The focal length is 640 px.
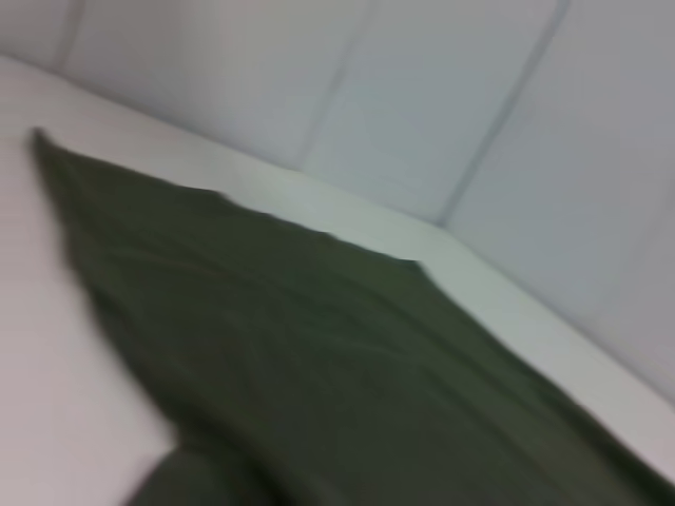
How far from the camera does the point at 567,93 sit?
3.890 ft

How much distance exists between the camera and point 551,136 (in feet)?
3.921

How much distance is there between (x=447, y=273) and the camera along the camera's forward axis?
971 mm

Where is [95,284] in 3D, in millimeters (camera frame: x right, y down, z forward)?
(-150, 17, 412)

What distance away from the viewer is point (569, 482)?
493 mm

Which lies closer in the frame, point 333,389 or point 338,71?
point 333,389

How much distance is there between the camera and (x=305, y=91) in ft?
3.450

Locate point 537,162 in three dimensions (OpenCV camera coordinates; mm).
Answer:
(385, -177, 1206)

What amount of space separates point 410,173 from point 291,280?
690mm

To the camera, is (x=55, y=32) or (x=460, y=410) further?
(x=55, y=32)

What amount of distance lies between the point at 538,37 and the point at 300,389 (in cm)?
103.6

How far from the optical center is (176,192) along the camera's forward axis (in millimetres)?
665

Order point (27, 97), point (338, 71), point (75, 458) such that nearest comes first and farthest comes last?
point (75, 458) < point (27, 97) < point (338, 71)

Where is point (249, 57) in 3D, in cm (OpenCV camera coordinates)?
(-12.3, -30.5, 98.2)

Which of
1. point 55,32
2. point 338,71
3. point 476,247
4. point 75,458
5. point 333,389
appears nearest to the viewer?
point 75,458

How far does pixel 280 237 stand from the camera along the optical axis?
706 millimetres

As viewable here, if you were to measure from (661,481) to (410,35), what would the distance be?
79.5 centimetres

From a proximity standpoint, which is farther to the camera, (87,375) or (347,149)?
(347,149)

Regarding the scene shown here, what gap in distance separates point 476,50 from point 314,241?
61.7 cm

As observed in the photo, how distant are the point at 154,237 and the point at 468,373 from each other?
31.1cm

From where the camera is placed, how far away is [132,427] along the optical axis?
0.314 metres

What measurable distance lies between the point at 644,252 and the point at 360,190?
48.7 centimetres

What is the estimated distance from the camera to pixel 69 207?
0.505 meters
